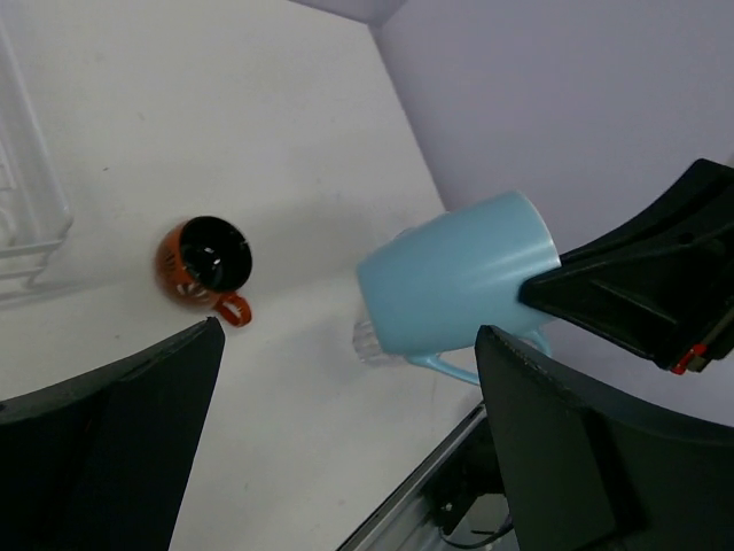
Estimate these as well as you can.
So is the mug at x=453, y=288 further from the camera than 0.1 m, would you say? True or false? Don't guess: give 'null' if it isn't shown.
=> True.
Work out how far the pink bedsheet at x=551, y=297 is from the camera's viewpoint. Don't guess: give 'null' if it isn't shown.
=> null
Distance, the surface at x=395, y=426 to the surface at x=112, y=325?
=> Straight line: 0.353 m.
